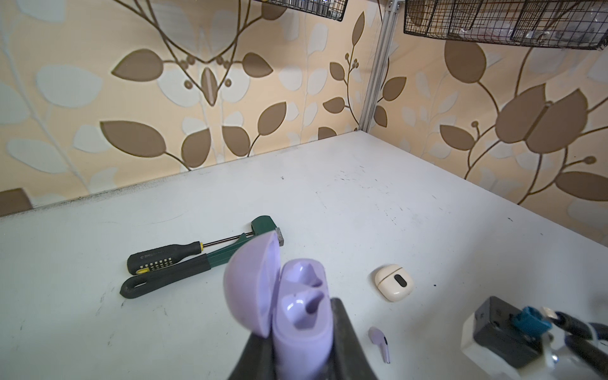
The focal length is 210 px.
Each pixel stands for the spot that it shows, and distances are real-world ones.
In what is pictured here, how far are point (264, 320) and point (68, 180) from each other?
569 millimetres

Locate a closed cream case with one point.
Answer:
[393,282]

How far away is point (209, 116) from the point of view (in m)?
0.513

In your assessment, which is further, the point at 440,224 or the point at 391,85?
the point at 391,85

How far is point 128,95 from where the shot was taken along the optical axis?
409 millimetres

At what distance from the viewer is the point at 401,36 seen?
699 mm

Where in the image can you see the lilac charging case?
(303, 315)

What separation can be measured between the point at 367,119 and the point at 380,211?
51.3 centimetres

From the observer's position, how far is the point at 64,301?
10.40 inches

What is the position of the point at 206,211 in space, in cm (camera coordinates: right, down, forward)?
(-18.8, 4.0, 41.1)

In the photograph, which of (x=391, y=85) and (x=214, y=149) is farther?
(x=391, y=85)

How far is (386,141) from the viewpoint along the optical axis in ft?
2.752

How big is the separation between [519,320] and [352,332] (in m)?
0.176

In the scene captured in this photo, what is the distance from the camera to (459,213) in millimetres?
474

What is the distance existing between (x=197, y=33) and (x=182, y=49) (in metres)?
0.043

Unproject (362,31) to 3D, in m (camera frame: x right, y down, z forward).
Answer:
(0.186, -0.464, 0.668)

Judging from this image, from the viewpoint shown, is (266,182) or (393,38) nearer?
(266,182)

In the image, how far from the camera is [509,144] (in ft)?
1.829

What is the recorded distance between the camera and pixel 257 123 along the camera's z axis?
1.955 ft
